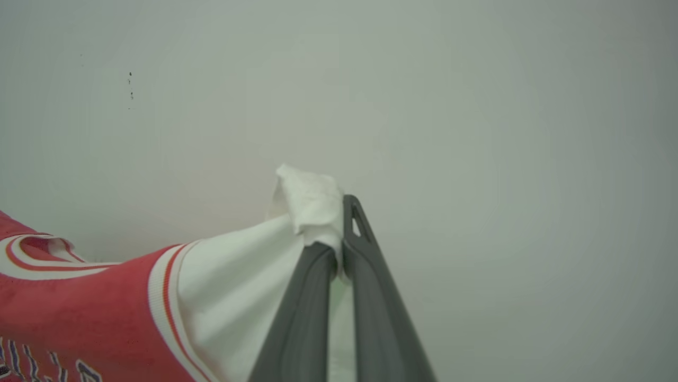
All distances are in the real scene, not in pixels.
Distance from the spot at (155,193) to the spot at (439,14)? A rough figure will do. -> roughly 412 mm
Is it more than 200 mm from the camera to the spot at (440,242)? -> yes
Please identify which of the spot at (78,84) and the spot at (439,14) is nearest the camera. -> Should be the spot at (439,14).
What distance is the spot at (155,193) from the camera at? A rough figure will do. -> I'd say 342 mm.
